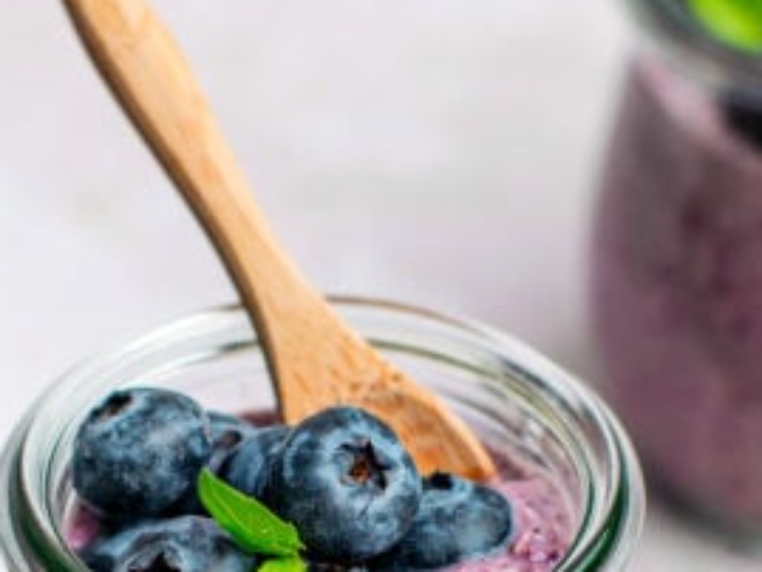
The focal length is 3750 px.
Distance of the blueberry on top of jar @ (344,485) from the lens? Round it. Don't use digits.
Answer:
Fifteen inches.
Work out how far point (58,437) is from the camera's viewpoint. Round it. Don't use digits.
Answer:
Sixteen inches.
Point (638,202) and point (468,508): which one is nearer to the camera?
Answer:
Point (468,508).
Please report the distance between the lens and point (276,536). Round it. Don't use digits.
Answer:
Fifteen inches.
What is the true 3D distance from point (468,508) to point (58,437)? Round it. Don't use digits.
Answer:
Two inches.
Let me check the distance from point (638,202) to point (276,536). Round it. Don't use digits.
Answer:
Seven inches.
